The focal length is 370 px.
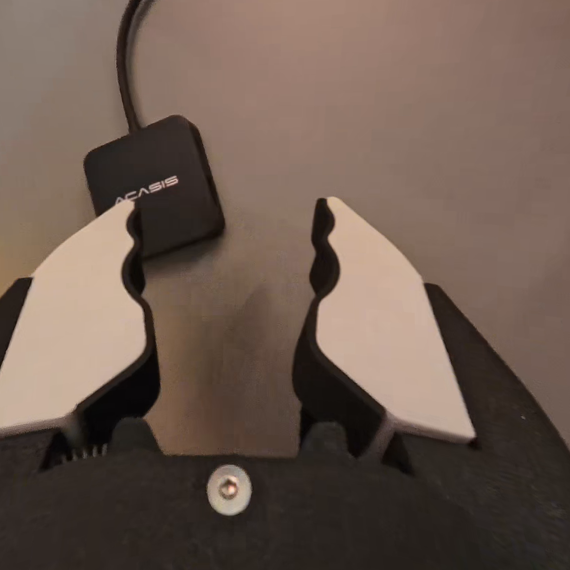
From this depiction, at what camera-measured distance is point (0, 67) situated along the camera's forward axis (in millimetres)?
181

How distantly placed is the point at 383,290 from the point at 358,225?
1.07 inches

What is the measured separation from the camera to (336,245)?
0.105 m

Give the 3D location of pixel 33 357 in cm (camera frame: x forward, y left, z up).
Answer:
(6.7, 4.8, -1.3)

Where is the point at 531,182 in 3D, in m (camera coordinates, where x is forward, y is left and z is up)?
(0.155, -0.094, 0.043)

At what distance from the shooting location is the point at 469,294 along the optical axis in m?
0.165

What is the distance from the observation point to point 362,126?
160 mm

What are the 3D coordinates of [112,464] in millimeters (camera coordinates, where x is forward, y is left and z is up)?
(53, 24, -24)

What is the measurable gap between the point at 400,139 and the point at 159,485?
0.154 m

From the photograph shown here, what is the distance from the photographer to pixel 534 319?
163 mm

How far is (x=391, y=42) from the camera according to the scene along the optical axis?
0.502 feet

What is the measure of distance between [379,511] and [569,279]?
0.144 meters

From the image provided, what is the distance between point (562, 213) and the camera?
0.156m

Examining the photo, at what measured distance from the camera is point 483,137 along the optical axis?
15.5cm

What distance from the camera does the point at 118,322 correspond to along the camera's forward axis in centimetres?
7.6
